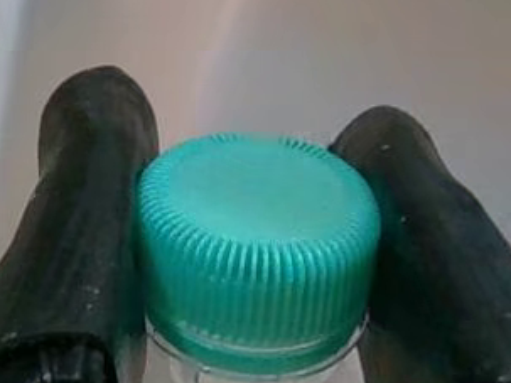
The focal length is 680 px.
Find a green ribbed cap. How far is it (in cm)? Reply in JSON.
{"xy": [257, 225], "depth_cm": 7.4}
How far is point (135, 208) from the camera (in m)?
0.077
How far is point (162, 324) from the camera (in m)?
0.077
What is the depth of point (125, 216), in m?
0.073
